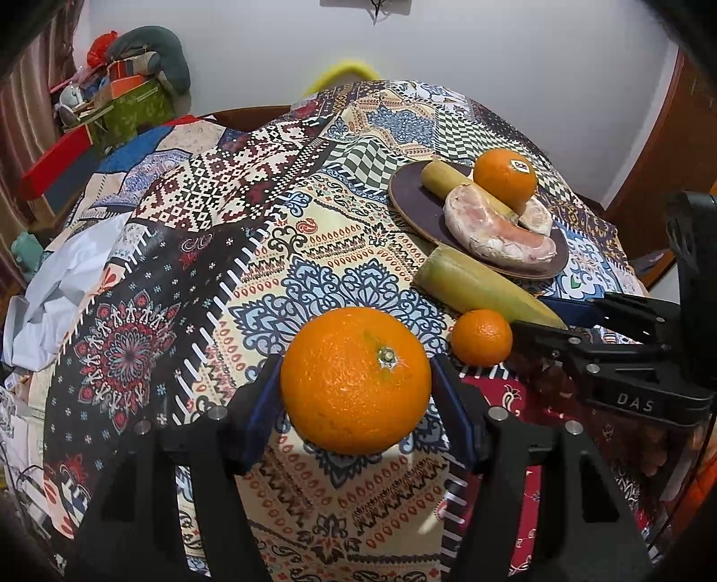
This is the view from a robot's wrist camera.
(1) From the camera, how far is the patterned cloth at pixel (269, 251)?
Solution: Around 16.9 centimeters.
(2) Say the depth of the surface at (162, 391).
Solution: The depth is 11.2 centimeters.
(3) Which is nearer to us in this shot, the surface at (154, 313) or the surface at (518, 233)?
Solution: The surface at (154, 313).
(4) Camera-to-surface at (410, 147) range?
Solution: Depth: 35.0 centimeters.
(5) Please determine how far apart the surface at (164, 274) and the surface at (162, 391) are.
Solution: The distance is about 11.0 centimeters.
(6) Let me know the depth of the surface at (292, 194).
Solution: 19.8 centimeters.
